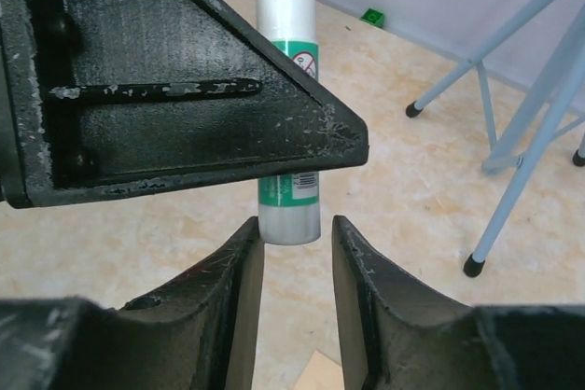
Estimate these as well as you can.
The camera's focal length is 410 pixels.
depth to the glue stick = 0.11 metres.
